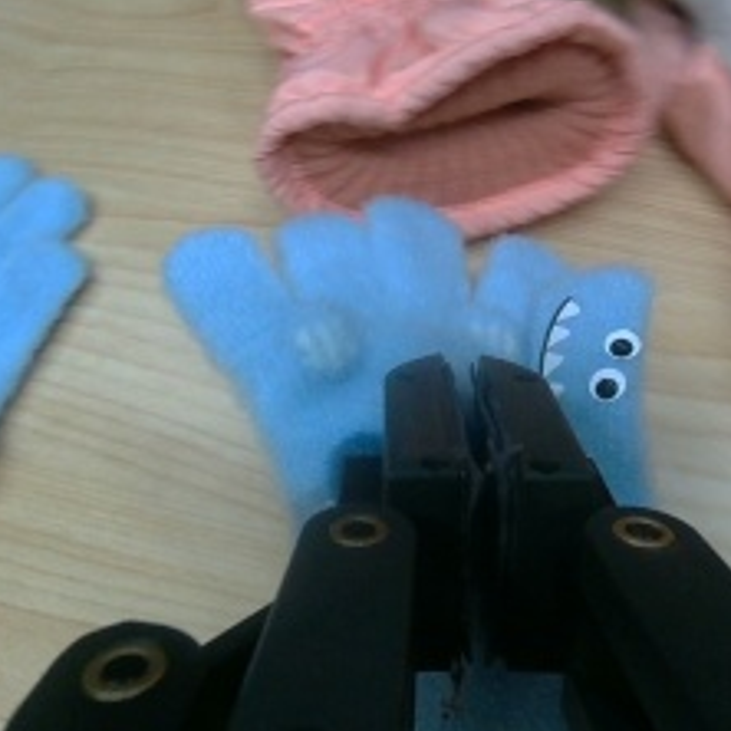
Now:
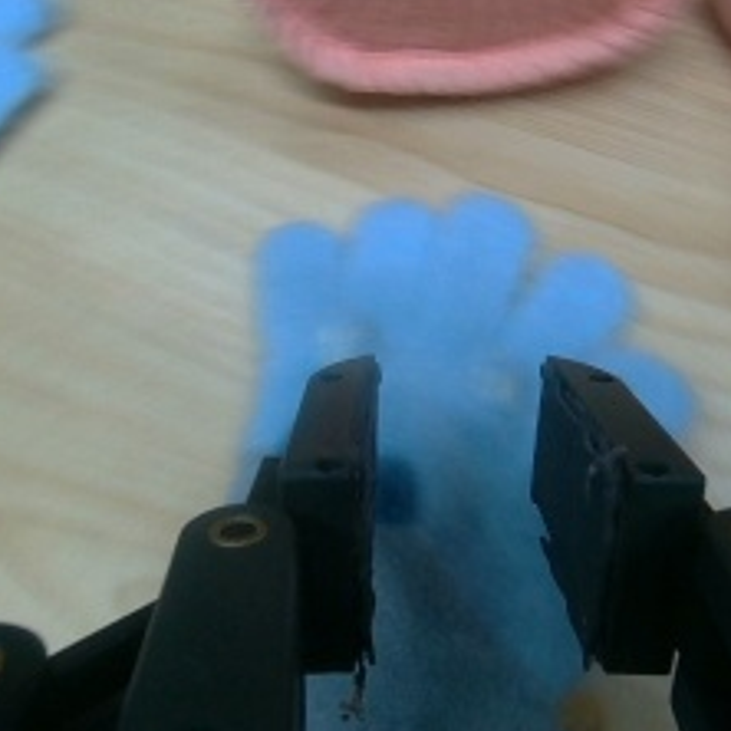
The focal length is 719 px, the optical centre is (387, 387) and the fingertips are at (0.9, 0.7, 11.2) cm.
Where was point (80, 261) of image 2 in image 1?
[149, 432]
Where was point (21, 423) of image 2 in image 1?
[120, 590]
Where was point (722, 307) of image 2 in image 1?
[723, 405]
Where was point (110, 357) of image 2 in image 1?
[190, 519]
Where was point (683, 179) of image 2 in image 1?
[670, 291]
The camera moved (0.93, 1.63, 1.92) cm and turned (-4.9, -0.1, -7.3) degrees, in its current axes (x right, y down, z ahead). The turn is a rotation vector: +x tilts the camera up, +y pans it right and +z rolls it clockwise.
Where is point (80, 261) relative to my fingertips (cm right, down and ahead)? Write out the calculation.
In image 1: (149, 432)
Lens distortion: small
Corrected for the turn = (149, 432) rotated by (4.9, 0.1, 7.3) degrees = (150, 340)
Shift in y = 340 - 261 = 79 px
Pixels from centre = 340 - 387 = -47 px
Depth = (focal length · move down - pixels from centre · move ahead) / shift = (719 · 1.63 - (-47) · 1.92) / 79 = (1171.97 - (-90.24)) / 79 = 1262.21 / 79 = 16.0 cm
Right of the camera = (x - centre x) · depth / focal length = (80 - 387) · 16.0 / 719 = -6.8 cm
Down from the camera = (y - centre y) · depth / focal length = (261 - 387) · 16.0 / 719 = -2.8 cm
From the fingertips = (right, down, depth) - fingertips = (-6.8, -2.8, 16.0) - (0.9, 0.7, 11.2) = (-7.7, -3.5, 4.8) cm
Would closing now pinch that exact spot? no
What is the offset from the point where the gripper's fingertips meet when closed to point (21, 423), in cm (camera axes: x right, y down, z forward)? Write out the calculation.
In image 1: (120, 590)
Lens distortion: small
Corrected for the turn = (120, 590) rotated by (4.9, 0.1, 7.3) degrees = (107, 491)
Shift in x = 107 - 21 = 86 px
Pixels from centre = 107 - 387 = -280 px
Depth = (focal length · move right - pixels from centre · move ahead) / shift = (719 · 0.93 - (-280) · 1.92) / 86 = (668.67 - (-537.6)) / 86 = 1206.27 / 86 = 14.0 cm
Right of the camera = (x - centre x) · depth / focal length = (21 - 387) · 14.0 / 719 = -7.1 cm
Down from the camera = (y - centre y) · depth / focal length = (423 - 387) · 14.0 / 719 = 0.7 cm
From the fingertips = (right, down, depth) - fingertips = (-7.1, 0.7, 14.0) - (0.9, 0.7, 11.2) = (-8.0, 0.0, 2.8) cm
Would closing now pinch that exact spot? no
